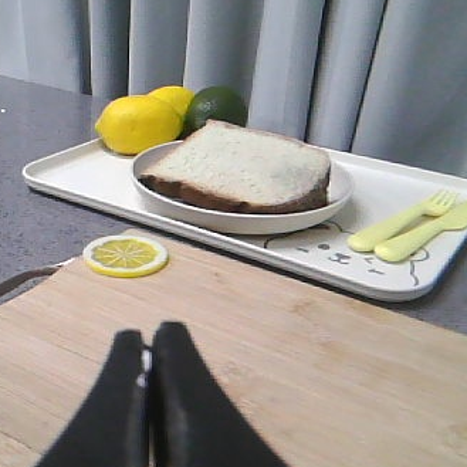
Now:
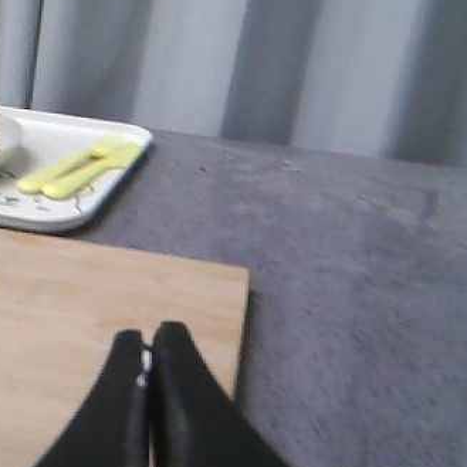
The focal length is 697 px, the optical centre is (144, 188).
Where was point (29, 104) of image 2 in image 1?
[351, 144]
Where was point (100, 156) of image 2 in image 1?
[434, 215]
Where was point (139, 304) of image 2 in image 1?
out of view
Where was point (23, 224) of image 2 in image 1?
[357, 290]
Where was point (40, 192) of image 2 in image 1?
[371, 251]
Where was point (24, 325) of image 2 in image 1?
[374, 414]
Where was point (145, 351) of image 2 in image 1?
on the gripper
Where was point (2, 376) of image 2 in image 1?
out of view
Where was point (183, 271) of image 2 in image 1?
out of view
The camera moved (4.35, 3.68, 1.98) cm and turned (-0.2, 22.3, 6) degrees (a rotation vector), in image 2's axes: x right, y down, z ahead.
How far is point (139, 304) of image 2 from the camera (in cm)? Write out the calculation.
Match in image 1: out of view, so can't triangulate
Estimated depth ≈ 37.5 cm
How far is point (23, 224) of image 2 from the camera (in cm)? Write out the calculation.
Match in image 1: (357, 290)
Lens distortion: small
Without the rotation = (357, 290) rotated by (0.2, -22.3, -6) degrees = (89, 275)
Shift in x = 89 - 23 = 66 px
Pixels from centre = 89 - 144 = -55 px
Depth = (focal length × move right - pixels from centre × move ahead) / shift = (697 × 4.35 - (-55) × 1.98) / 66 = (3031.95 - (-108.9)) / 66 = 3140.85 / 66 = 47.6 cm
